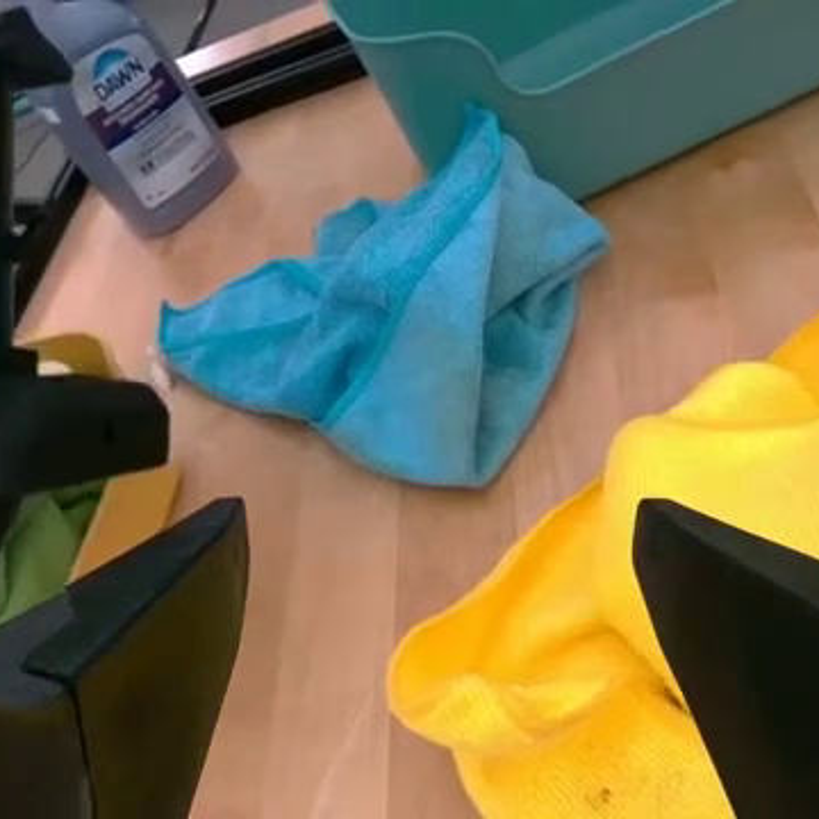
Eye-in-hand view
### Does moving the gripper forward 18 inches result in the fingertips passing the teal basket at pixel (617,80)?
yep

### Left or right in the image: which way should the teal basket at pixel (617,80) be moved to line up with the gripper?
left

